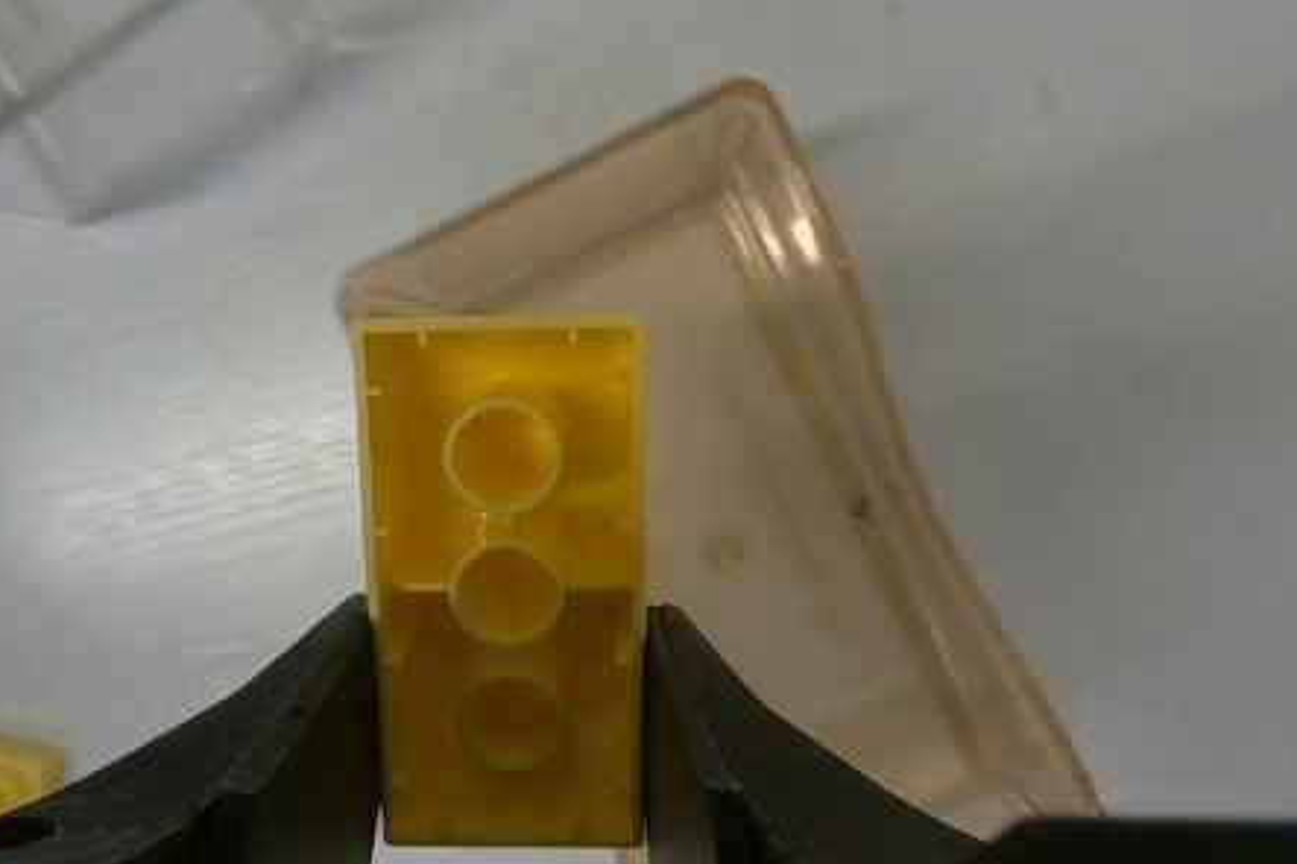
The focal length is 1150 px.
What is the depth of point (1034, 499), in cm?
24.9
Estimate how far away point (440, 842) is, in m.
0.141
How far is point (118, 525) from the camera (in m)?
0.269
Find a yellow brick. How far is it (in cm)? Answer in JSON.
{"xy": [496, 423], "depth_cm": 13.5}
